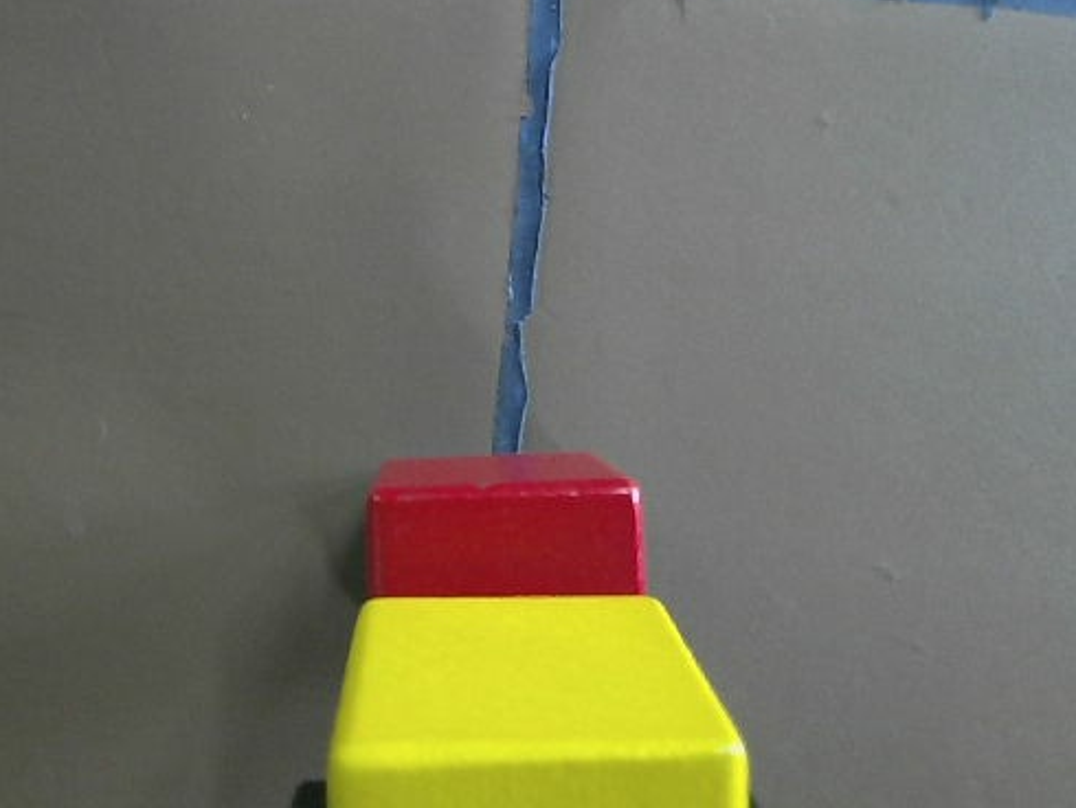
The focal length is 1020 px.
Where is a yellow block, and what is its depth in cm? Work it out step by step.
Pixel: (517, 699)
Endpoints: (341, 702), (719, 702)
Size in the image = 719 − 341 = 378 px
Physical size ≈ 5.3 cm
Distance from the camera = focal length × physical size ÷ size in the image = 1020 × 5.3 ÷ 378 = 14.3 cm
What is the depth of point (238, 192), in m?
0.280
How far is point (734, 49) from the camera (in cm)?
28.7
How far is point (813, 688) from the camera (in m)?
0.280
